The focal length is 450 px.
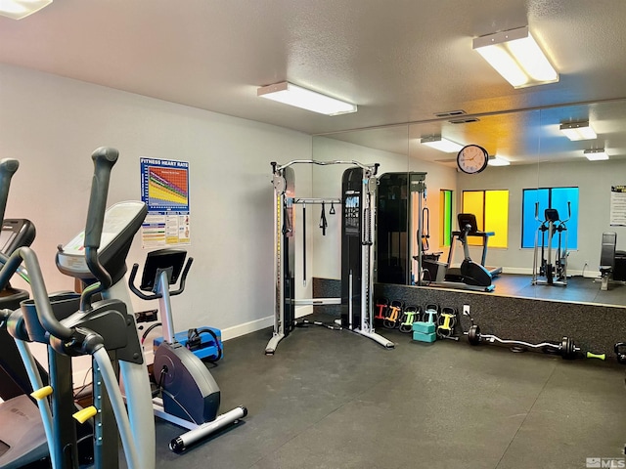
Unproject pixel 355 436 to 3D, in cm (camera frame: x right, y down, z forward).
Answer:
(28, 133, 299)

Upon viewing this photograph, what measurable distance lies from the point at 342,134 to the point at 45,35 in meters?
4.05

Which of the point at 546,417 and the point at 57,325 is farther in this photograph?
the point at 546,417

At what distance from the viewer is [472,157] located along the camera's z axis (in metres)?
5.82

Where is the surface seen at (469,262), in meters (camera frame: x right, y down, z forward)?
(2.26, 0.40, 6.52)

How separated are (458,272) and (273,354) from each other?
3.35m

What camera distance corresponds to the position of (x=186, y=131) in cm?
466

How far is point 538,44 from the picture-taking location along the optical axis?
2.90 m

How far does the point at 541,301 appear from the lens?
15.8 feet

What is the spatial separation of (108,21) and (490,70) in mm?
2691

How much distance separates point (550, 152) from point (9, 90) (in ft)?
20.5

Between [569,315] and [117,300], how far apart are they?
178 inches

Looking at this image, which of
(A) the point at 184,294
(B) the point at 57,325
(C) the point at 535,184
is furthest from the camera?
(C) the point at 535,184

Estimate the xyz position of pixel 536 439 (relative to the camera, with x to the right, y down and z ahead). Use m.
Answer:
(1.45, 1.33, 2.93)

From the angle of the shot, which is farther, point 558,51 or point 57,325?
point 558,51

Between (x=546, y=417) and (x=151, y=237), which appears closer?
(x=546, y=417)

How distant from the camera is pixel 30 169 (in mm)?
3471

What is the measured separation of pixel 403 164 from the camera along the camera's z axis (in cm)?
616

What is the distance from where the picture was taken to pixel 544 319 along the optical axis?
15.7ft

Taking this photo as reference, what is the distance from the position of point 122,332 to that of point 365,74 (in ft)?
9.02

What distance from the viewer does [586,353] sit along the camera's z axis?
4.54 metres

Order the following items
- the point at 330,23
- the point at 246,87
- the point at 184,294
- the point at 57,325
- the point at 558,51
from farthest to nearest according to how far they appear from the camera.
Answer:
the point at 184,294 → the point at 246,87 → the point at 558,51 → the point at 330,23 → the point at 57,325

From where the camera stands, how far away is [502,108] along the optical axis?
4.82m
